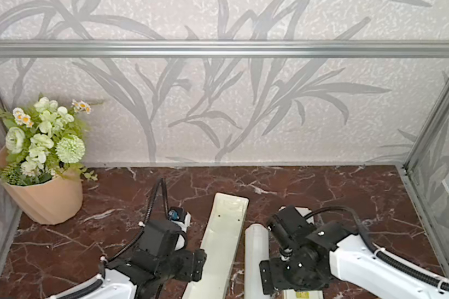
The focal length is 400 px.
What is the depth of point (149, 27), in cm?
94.1
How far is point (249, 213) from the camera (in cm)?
111.3
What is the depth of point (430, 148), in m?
1.18
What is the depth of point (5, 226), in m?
1.15
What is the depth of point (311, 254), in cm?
63.0
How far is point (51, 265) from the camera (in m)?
1.01
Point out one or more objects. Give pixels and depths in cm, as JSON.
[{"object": "potted white flower plant", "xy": [39, 160], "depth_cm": 88.5}]
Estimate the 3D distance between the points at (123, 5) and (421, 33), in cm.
70.1
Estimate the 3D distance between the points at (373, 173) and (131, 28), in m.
0.80
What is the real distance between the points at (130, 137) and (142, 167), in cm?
9.9
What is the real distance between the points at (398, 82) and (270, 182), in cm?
43.0
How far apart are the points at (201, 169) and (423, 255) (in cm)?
65.0
